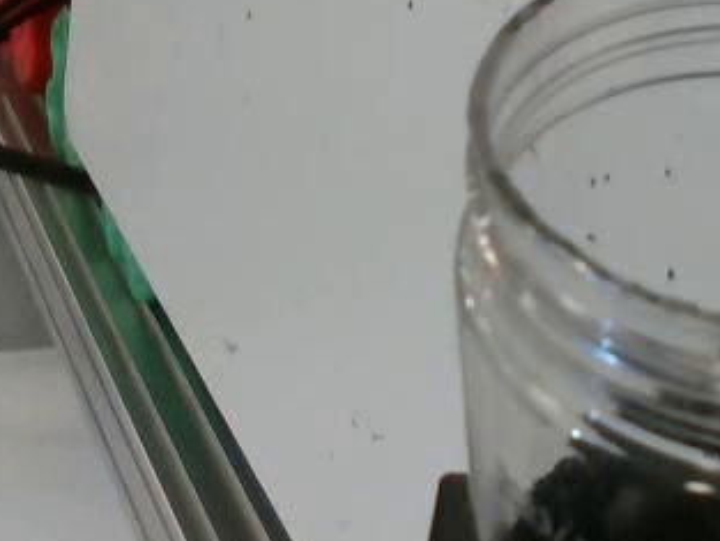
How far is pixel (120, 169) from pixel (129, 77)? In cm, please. around 5.7 cm
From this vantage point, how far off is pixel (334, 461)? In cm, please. around 58.3 cm
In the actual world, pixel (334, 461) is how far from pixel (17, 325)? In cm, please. around 52.6 cm
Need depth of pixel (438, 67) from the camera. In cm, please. around 48.5 cm
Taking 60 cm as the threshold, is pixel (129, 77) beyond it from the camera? yes
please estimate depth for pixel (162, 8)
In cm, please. around 72.5 cm
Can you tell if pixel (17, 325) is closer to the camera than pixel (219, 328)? no
